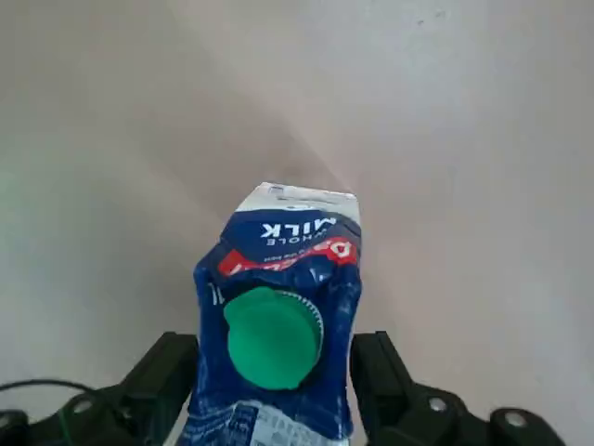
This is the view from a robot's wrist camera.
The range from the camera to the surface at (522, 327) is 32.2 centimetres.
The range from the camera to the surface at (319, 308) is 12.4 centimetres.
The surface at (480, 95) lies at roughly 26.2 centimetres from the camera.
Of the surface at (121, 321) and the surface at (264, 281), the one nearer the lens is the surface at (264, 281).
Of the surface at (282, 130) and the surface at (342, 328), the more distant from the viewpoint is the surface at (282, 130).
